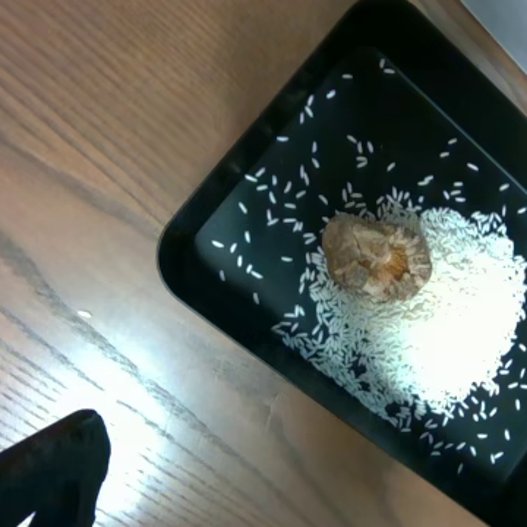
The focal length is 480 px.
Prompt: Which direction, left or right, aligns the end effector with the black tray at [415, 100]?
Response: Right, as far as I can tell.

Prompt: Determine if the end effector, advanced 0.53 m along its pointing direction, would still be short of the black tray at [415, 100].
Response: No.

